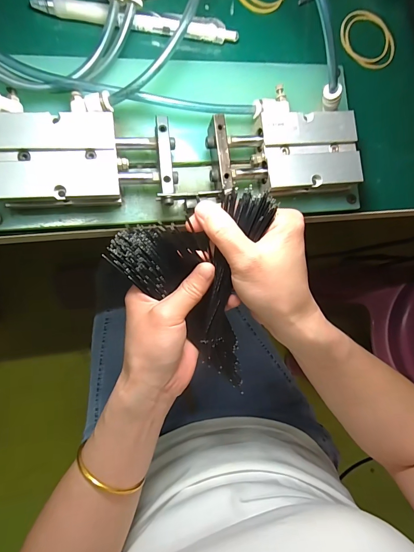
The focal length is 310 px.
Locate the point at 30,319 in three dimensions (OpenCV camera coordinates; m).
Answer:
(-0.524, 0.131, 0.894)

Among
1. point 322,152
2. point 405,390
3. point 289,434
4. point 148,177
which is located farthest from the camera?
point 289,434

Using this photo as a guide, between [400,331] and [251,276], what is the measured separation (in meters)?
0.554

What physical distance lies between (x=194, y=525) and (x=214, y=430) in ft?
0.444

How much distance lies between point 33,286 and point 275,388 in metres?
0.767

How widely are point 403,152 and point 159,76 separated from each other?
21.6 cm

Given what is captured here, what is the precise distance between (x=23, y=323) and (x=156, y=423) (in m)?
0.819

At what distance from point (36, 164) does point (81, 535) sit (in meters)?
0.260

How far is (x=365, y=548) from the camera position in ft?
0.567

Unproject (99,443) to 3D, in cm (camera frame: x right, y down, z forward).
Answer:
(-8.0, 12.5, 22.1)

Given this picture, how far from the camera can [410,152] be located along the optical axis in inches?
11.02

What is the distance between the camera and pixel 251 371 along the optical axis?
41.1 cm

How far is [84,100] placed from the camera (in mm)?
207

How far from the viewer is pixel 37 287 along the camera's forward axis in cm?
88.9

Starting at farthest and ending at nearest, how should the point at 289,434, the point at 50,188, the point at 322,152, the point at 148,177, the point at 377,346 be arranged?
the point at 377,346 > the point at 289,434 > the point at 322,152 > the point at 148,177 > the point at 50,188

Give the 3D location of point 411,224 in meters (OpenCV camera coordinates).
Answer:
(0.207, -0.052, 0.321)

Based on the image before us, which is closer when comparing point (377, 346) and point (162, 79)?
point (162, 79)

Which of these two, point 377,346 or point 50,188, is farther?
point 377,346

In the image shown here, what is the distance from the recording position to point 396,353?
619 millimetres

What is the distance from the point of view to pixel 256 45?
26.4 cm

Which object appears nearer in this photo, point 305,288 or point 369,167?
point 305,288

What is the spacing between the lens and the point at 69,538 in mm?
211

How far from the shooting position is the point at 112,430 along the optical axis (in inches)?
8.59
